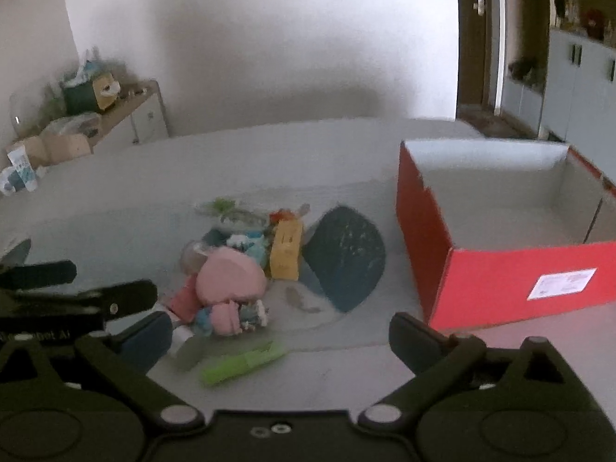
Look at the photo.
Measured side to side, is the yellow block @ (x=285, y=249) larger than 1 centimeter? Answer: yep
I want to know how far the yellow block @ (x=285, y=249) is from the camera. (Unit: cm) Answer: roughly 35.6 centimeters
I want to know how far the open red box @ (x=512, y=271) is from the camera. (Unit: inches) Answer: roughly 9.2 inches
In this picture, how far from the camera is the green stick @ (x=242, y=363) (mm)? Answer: roughly 271 millimeters
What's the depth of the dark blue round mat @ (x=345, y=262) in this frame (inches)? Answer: roughly 14.5 inches
